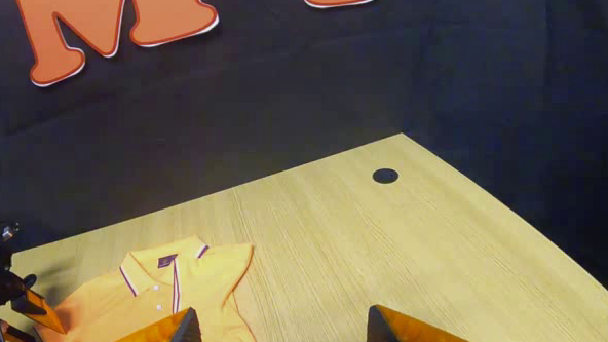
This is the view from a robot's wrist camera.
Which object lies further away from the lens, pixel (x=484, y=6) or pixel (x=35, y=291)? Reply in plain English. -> That's pixel (x=484, y=6).
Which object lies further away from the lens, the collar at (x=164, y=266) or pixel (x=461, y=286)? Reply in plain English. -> That's the collar at (x=164, y=266).
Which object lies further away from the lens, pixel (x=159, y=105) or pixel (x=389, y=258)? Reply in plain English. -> That's pixel (x=159, y=105).
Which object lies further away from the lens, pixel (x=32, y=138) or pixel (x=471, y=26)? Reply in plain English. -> That's pixel (x=471, y=26).
